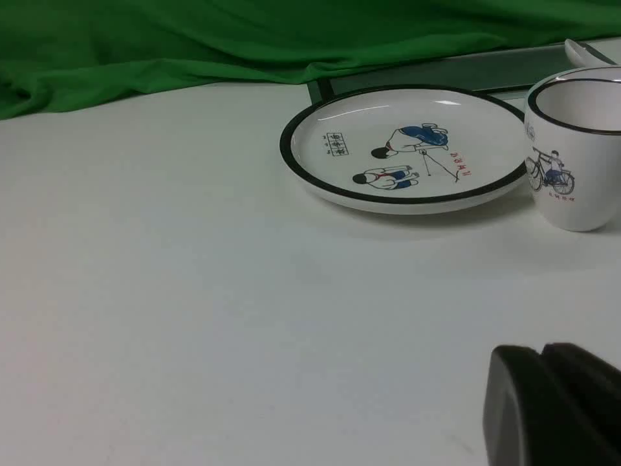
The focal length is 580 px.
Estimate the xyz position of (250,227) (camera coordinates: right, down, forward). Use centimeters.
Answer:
(-4.0, -0.4, 39.0)

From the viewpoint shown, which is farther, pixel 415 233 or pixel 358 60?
pixel 358 60

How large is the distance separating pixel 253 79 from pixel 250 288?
31.5cm

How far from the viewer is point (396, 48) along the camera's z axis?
0.593m

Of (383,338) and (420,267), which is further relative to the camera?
(420,267)

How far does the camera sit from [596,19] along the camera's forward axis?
1.994ft

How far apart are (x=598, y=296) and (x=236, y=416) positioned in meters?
0.202

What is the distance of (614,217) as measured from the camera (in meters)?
0.372

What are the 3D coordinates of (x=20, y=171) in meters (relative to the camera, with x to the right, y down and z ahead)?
(-0.234, -0.049, 0.474)

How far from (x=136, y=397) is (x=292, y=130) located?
0.243 meters

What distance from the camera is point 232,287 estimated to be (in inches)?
13.47

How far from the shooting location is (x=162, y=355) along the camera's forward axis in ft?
0.991

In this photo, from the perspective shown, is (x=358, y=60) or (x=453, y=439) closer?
(x=453, y=439)

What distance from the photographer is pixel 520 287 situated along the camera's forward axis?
0.326 metres

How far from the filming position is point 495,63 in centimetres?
58.5

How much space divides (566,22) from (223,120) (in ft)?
1.205

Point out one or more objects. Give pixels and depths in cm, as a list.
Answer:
- black-rimmed cartoon plate (403,149): 44.9 cm
- black-rimmed white cup (594,153): 31.3 cm

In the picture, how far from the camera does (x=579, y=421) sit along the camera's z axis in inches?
3.52
